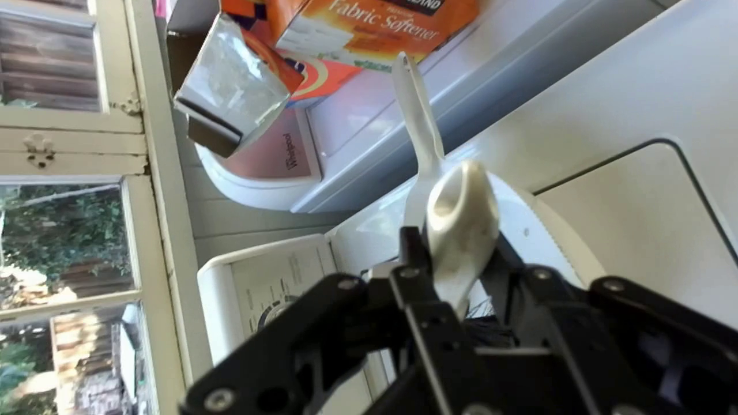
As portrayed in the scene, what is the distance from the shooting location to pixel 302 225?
101.9cm

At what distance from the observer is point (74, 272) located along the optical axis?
0.783 meters

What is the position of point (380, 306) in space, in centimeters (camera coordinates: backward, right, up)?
(-11.9, 0.2, -2.8)

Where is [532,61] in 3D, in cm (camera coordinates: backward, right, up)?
(-47.1, 17.8, 16.4)

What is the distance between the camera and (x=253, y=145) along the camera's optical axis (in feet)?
2.266

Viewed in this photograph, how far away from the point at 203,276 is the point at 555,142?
20.56 inches

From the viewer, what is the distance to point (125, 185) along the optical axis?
0.858 m

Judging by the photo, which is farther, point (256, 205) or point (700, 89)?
point (256, 205)

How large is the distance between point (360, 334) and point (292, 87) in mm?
374

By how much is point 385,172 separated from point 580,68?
1.192 feet

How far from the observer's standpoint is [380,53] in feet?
1.556

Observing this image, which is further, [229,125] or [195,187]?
[195,187]

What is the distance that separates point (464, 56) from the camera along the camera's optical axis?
1.557 ft

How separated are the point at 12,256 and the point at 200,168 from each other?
1.186 feet

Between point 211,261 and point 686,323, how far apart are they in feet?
2.040

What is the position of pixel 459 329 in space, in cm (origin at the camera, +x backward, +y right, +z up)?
(-9.4, 1.9, -2.7)

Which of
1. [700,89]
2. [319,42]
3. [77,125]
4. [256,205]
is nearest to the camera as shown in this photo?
[700,89]

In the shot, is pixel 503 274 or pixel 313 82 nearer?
pixel 503 274

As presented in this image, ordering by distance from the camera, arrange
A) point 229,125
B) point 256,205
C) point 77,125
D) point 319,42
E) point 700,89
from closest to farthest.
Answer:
point 700,89
point 319,42
point 229,125
point 256,205
point 77,125

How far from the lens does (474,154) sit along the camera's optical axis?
46.8 centimetres

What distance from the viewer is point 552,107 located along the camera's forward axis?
1.311 feet

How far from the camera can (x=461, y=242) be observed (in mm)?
149

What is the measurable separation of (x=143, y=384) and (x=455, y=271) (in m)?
0.818
